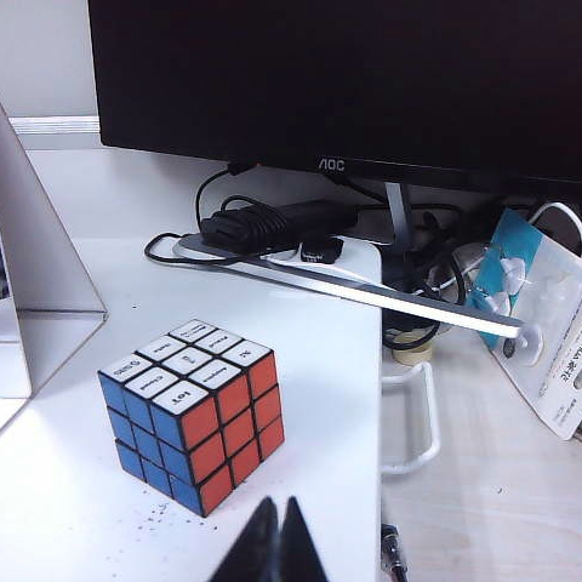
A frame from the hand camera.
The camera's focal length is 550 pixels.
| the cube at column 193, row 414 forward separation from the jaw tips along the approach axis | 0.10m |
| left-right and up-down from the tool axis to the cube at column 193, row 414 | 0.05m to the left, 0.08m down |
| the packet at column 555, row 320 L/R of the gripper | right |
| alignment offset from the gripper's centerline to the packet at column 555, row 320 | 0.16m to the right, 0.13m down |
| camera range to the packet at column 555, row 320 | 0.38m |
